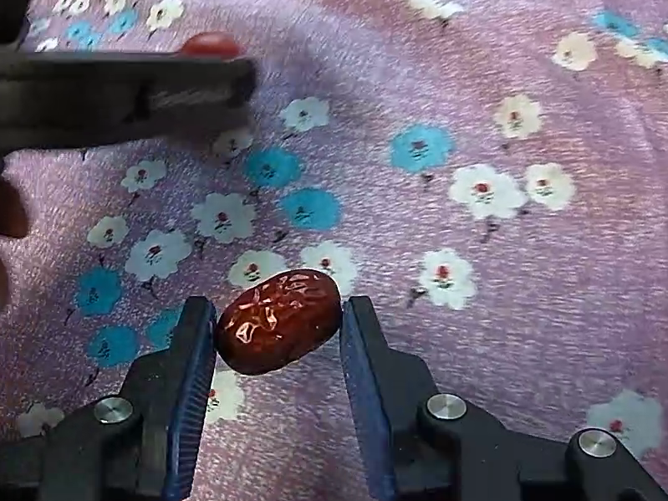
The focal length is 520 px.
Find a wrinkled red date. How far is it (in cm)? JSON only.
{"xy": [286, 314], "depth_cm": 11.5}
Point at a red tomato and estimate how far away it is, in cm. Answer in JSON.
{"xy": [216, 43], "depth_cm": 22.5}
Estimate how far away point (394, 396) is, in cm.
8.2
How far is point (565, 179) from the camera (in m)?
0.16
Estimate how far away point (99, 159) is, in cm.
23.5
